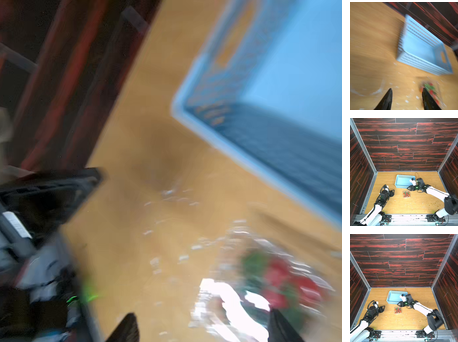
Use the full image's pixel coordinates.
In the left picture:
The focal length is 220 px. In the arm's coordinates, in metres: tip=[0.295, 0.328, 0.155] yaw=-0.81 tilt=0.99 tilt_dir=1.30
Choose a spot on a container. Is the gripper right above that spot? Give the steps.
Container: pixel (219, 301)
Spot straight below the gripper: (295, 302)
Offset right in the picture ≈ -0.084 m
Offset up in the picture ≈ -0.004 m
Picture right, in the arm's axes = (cos(yaw), sin(yaw)) = (cos(-0.81), sin(-0.81)) = (0.689, -0.724)
Picture up, in the arm's axes = (-sin(yaw), cos(yaw)) = (0.724, 0.689)
Move = offset right × picture right + offset up × picture up = -0.084 × (0.689, -0.724) + (-0.004) × (0.724, 0.689) = (-0.061, 0.058) m
New position = tip + move = (0.295, 0.328) + (-0.061, 0.058) = (0.234, 0.386) m
Distance to move = √((-0.061)² + 0.058²) = 0.084 m
Lined up (within 0.02 m)? 0.084 ≥ 0.02, so no
